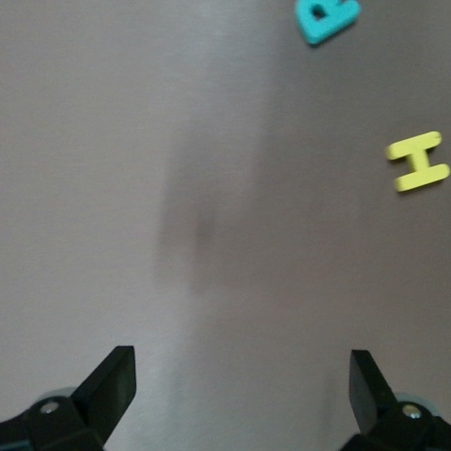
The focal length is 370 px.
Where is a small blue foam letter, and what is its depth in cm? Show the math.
Position in the image: (322, 18)
Edges: (299, 22), (351, 22)
Size in pixels = 351 - 299 = 52 px
Real size ≈ 3.2 cm
Depth = focal length * real size / size in pixels = 370 * 3.2 / 52 = 22.8 cm
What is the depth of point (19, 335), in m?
0.215
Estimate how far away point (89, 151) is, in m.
0.211
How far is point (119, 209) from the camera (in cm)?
21.4
